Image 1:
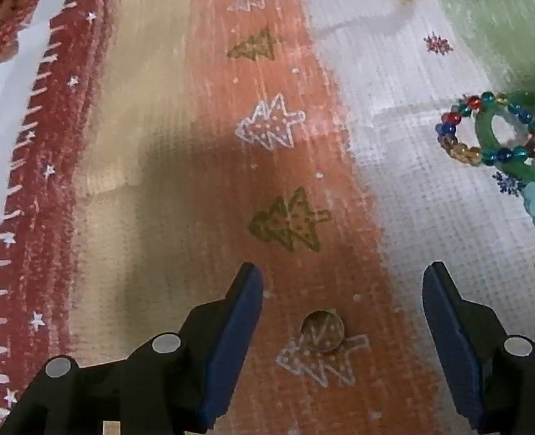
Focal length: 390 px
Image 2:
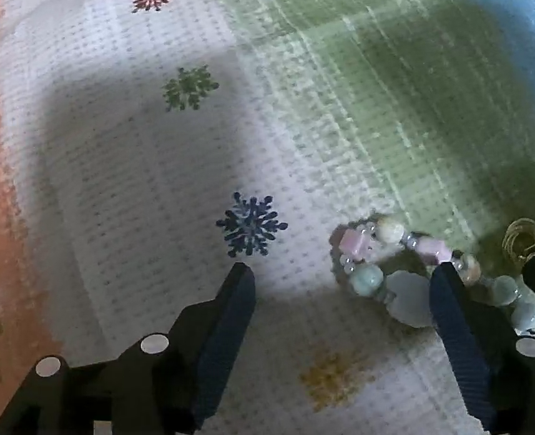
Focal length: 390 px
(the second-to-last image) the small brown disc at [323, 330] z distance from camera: 18 centimetres.
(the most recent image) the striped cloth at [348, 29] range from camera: 14 centimetres.
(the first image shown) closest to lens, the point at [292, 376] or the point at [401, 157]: The point at [292, 376].
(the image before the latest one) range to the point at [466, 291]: 17 centimetres.
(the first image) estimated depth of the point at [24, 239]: 24 centimetres.
